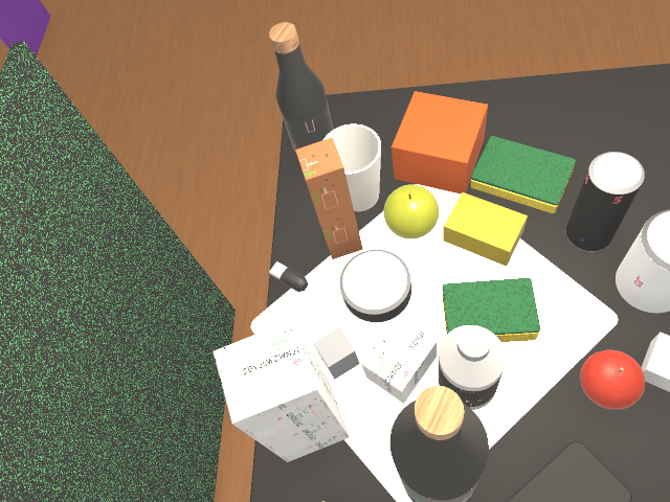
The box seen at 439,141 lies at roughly 74 cm from the camera.
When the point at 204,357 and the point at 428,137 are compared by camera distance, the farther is the point at 204,357.
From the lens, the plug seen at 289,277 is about 74 cm away.
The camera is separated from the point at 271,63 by 218 cm.
